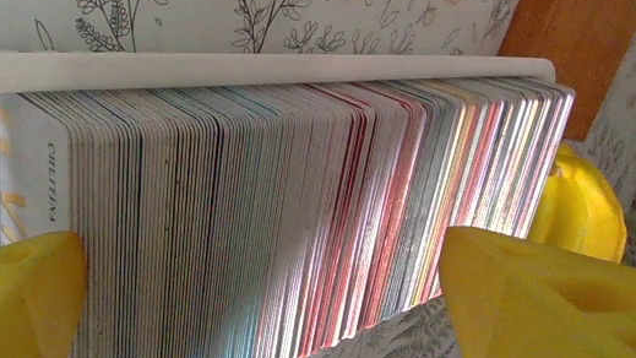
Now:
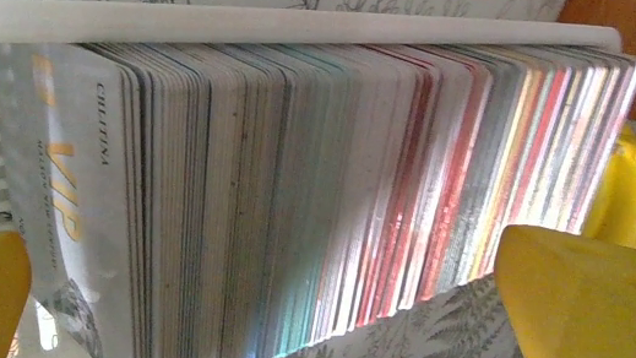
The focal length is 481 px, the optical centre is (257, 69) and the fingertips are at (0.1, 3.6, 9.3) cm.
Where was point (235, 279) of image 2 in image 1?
[171, 322]
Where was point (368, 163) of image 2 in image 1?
[305, 202]
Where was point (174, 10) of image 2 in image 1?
[110, 59]
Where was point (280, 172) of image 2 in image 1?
[214, 215]
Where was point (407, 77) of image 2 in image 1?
[341, 118]
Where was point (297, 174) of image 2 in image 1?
[232, 217]
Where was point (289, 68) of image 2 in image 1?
[223, 113]
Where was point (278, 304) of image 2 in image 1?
[218, 342]
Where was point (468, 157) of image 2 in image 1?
[406, 190]
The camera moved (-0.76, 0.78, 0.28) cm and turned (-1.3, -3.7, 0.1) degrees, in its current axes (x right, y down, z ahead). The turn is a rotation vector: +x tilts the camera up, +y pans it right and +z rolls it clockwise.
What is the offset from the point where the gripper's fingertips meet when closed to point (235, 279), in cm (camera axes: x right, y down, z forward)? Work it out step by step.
Same point in image 1: (171, 322)
Lens distortion: small
With the camera's turn undone = (171, 322) rotated by (1.3, 3.7, -0.1) degrees = (204, 306)
Parallax in x = 204 - 235 = -31 px
Pixels from centre = 204 - 257 = -53 px
Depth = (focal length · move right - pixels from centre · move ahead) / parallax = (481 · (-0.76) - (-53) · 0.28) / (-31) = (-365.56 - (-14.84)) / (-31) = -350.72 / (-31) = 11.3 cm
Right of the camera = (x - centre x) · depth / focal length = (235 - 257) · 11.3 / 481 = -0.5 cm
Down from the camera = (y - centre y) · depth / focal length = (279 - 69) · 11.3 / 481 = 4.9 cm
Offset = (right, down, depth) - fingertips = (-0.5, 4.9, 11.3) - (0.1, 3.6, 9.3) = (-0.6, 1.3, 2.0) cm
If I closed now, would that point be between the fingertips? no
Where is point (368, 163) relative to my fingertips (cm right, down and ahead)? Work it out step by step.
Same point in image 1: (305, 202)
Lens distortion: small
With the camera's turn undone = (305, 202) rotated by (1.3, 3.7, -0.1) degrees = (336, 191)
Parallax in x = 336 - 368 = -32 px
Pixels from centre = 336 - 257 = 79 px
Depth = (focal length · move right - pixels from centre · move ahead) / parallax = (481 · (-0.76) - 79 · 0.28) / (-32) = (-365.56 - 22.12) / (-32) = -387.68 / (-32) = 12.1 cm
Right of the camera = (x - centre x) · depth / focal length = (368 - 257) · 12.1 / 481 = 2.8 cm
Down from the camera = (y - centre y) · depth / focal length = (163 - 69) · 12.1 / 481 = 2.4 cm
Offset = (right, down, depth) - fingertips = (2.8, 2.4, 12.1) - (0.1, 3.6, 9.3) = (2.7, -1.2, 2.8) cm
If I closed now, would that point be between the fingertips? no
